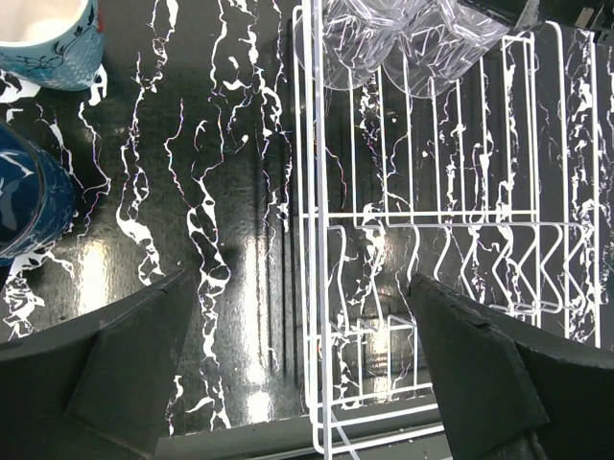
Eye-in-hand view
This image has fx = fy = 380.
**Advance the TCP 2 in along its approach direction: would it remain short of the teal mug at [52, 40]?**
yes

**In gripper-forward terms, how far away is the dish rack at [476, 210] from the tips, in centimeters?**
The gripper's remaining advance to be level with the dish rack at [476, 210] is 20.7 cm.

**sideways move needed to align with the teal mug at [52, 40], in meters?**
In the left-right direction, the teal mug at [52, 40] is displaced from the claw by 0.136 m left.

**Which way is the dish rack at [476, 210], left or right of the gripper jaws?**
In this image, the dish rack at [476, 210] sits on the gripper's right.

